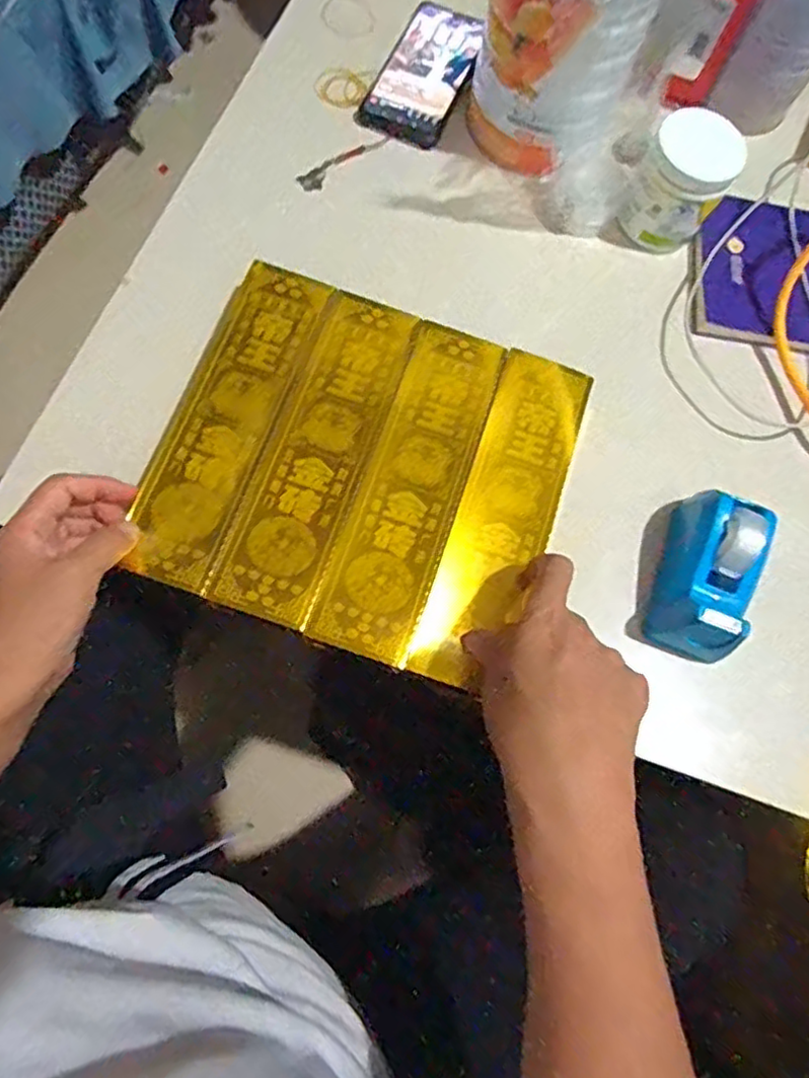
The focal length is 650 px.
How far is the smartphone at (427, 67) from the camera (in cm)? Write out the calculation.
Edges: (456, 12), (391, 137)
Physical size across the view ~ 13.0 cm
Size in pixels = sqrt((456 - 391)**2 + (137 - 12)**2) = 141 px
Depth = focal length * physical size / size in pixels = 650 * 13.0 / 141 = 59.9 cm
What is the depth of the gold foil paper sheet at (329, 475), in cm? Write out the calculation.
Edges: (173, 412), (548, 541)
Physical size across the view ~ 27.6 cm
Size in pixels = sqrt((548 - 173)**2 + (541 - 412)**2) = 397 px
Depth = focal length * physical size / size in pixels = 650 * 27.6 / 397 = 45.2 cm
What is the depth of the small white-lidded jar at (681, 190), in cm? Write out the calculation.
Edges: (721, 116), (633, 247)
Physical size across the view ~ 12.9 cm
Size in pixels = sqrt((721 - 633)**2 + (247 - 116)**2) = 158 px
Depth = focal length * physical size / size in pixels = 650 * 12.9 / 158 = 53.1 cm
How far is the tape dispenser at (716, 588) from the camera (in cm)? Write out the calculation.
Edges: (731, 495), (685, 658)
Physical size across the view ~ 11.7 cm
Size in pixels = sqrt((731 - 685)**2 + (658 - 495)**2) = 169 px
Depth = focal length * physical size / size in pixels = 650 * 11.7 / 169 = 45.0 cm
